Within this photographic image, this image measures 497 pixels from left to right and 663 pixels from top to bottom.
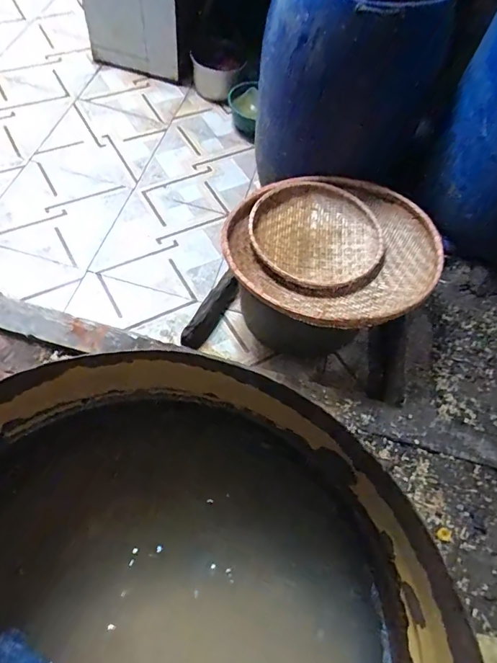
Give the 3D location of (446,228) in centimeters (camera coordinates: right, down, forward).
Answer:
(62.9, -32.9, 139.7)

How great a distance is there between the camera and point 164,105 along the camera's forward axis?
1838 mm

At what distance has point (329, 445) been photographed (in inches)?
18.84

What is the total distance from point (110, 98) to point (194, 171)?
1.734ft

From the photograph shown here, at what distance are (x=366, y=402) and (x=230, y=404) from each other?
2.200ft

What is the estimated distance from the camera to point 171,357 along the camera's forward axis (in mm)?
455

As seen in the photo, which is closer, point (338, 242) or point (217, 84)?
point (338, 242)

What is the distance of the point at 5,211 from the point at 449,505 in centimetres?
159.4

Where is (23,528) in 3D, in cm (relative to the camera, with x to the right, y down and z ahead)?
(-29.5, 25.8, 57.6)

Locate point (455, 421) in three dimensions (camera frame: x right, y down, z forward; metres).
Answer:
(0.518, 0.226, 1.098)

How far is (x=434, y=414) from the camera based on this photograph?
1.108 m

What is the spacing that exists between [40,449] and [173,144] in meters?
1.526

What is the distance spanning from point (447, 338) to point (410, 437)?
1.093ft

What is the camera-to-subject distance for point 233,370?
0.462 meters

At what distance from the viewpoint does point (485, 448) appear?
1.065 m

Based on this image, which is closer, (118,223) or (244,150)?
(118,223)

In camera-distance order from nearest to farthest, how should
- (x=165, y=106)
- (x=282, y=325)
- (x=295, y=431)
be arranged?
(x=295, y=431) < (x=282, y=325) < (x=165, y=106)

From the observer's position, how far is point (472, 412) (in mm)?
1121

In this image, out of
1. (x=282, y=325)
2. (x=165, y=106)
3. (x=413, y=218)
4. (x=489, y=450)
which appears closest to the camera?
(x=489, y=450)

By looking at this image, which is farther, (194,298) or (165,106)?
(165,106)

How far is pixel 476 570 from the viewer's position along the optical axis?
96.0cm

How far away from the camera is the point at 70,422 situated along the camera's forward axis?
2.088ft

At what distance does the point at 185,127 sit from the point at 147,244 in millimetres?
625
